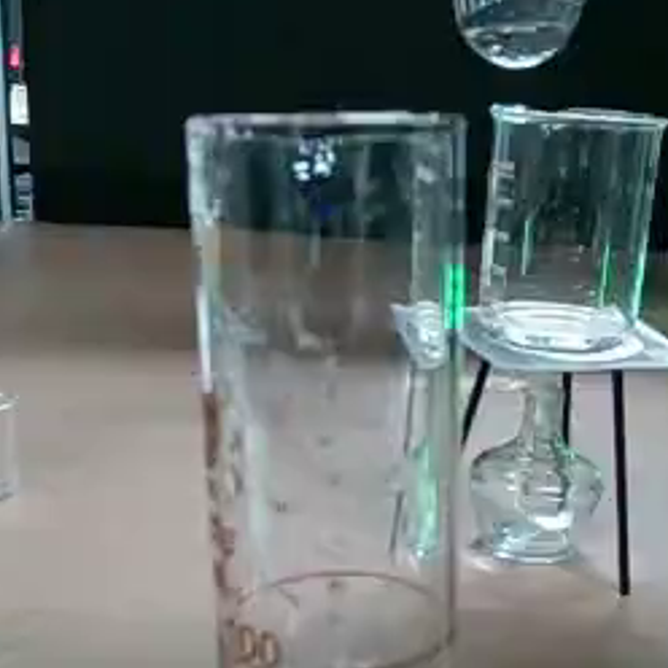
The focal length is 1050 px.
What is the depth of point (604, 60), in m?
1.65
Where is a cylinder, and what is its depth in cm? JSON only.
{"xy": [327, 219], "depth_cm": 11.0}
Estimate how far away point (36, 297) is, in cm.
114.8
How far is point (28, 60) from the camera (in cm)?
153.6
